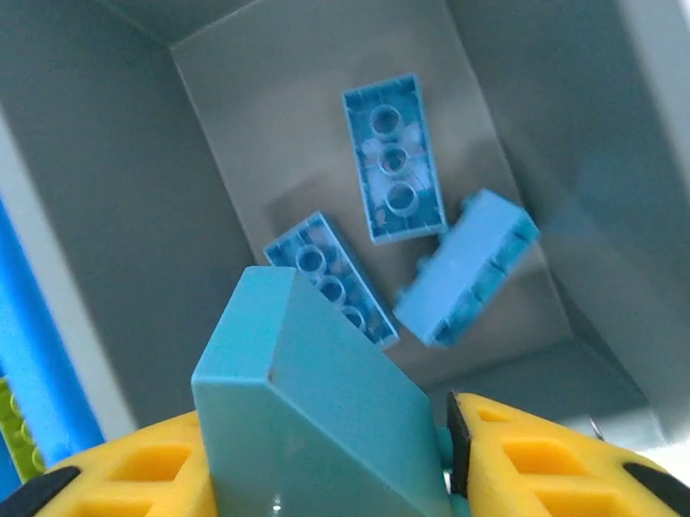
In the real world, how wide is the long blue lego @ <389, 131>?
~3.1cm
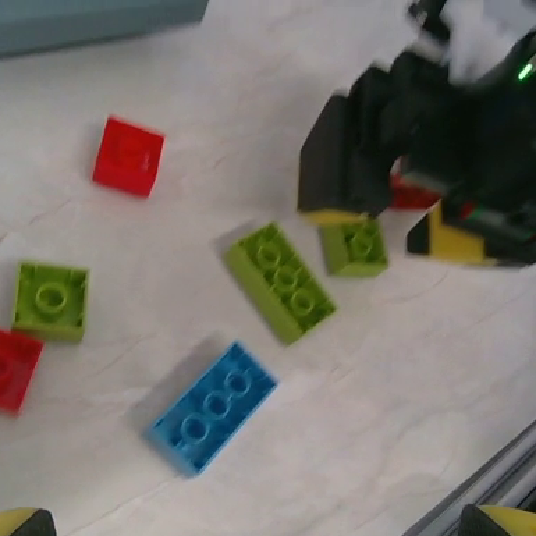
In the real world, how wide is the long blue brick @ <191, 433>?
~3.0cm
